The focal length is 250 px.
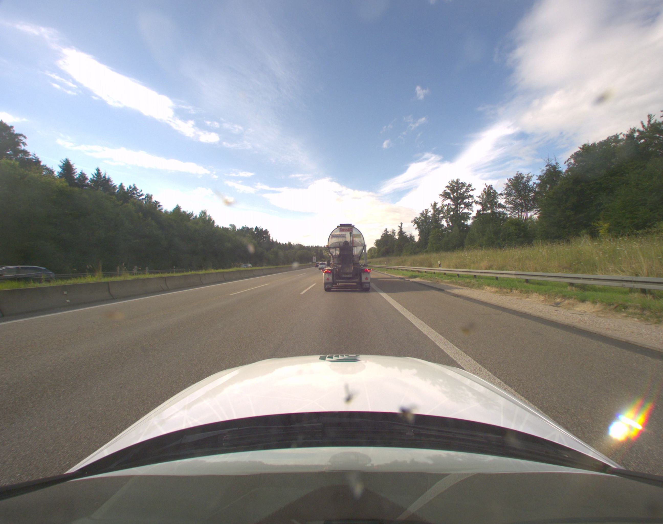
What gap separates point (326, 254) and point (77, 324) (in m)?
9.30

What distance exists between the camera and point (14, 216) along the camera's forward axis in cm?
2287

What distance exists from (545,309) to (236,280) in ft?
67.7

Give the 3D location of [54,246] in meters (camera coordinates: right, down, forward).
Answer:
(-32.48, -1.65, 28.60)

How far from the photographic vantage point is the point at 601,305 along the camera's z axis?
6.92 meters

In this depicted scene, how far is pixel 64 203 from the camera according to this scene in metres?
33.0

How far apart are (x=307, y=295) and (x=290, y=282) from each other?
8386 millimetres

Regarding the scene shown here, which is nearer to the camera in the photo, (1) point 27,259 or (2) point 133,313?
(2) point 133,313

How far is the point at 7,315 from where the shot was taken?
24.9 ft

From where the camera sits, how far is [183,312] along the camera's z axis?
7.91 metres

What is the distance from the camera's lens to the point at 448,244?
261 ft

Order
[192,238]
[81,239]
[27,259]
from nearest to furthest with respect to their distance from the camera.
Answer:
1. [27,259]
2. [81,239]
3. [192,238]

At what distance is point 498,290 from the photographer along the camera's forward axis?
1141 cm

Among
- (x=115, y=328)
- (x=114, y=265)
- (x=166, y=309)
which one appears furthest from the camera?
(x=114, y=265)

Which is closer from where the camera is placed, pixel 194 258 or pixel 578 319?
pixel 578 319

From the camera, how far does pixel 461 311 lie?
742cm

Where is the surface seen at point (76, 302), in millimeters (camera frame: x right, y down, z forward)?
(-10028, 1605, 9579)

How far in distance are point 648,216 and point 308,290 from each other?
37564mm

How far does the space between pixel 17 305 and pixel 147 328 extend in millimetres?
6023

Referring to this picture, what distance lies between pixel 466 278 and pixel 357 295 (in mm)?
8101

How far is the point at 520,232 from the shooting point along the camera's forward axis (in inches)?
1976

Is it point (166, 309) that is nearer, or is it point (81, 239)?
point (166, 309)

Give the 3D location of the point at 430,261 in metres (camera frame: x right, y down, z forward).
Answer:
(10.76, 0.15, 28.34)
